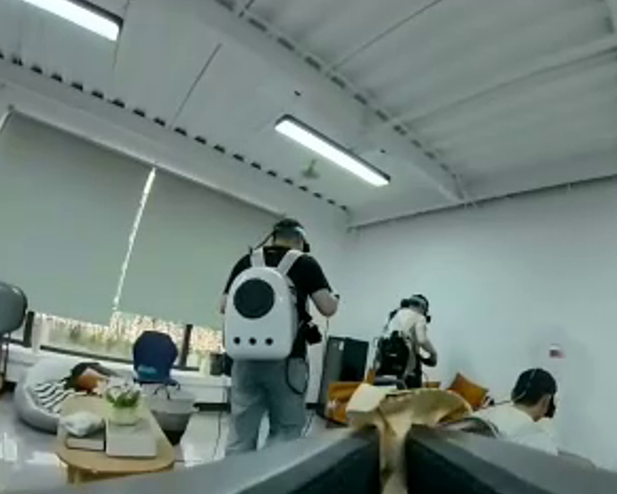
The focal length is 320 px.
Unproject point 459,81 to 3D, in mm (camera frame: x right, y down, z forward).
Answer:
(1002, -1204, 1966)

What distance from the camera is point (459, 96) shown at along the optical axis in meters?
2.057

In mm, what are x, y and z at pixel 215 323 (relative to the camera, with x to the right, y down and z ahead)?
(-1150, 904, 3896)

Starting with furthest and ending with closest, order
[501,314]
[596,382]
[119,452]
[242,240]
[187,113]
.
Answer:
1. [242,240]
2. [187,113]
3. [501,314]
4. [596,382]
5. [119,452]

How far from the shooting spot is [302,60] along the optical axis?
2.148 m

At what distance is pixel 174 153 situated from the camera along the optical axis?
3.584 metres

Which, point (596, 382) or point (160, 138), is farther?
point (160, 138)

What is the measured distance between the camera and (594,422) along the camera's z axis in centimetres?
163.9

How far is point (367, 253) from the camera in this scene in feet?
14.528

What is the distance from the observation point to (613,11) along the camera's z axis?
0.908 metres

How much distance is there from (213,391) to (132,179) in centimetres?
249.0

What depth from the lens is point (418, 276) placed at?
11.757 feet

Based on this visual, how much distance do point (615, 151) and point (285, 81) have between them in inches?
110.14

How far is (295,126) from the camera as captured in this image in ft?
7.747

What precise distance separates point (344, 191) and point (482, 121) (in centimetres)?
221.9

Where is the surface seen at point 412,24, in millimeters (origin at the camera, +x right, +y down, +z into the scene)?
(551, -1361, 1661)

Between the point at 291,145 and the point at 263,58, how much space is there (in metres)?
1.394

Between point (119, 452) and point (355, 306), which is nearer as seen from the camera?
point (119, 452)

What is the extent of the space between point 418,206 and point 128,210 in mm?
3315

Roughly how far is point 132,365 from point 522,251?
13.713 feet

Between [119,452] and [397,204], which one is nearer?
[119,452]

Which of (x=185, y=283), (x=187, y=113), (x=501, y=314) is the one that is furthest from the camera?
(x=185, y=283)

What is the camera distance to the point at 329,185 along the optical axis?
414.8 cm
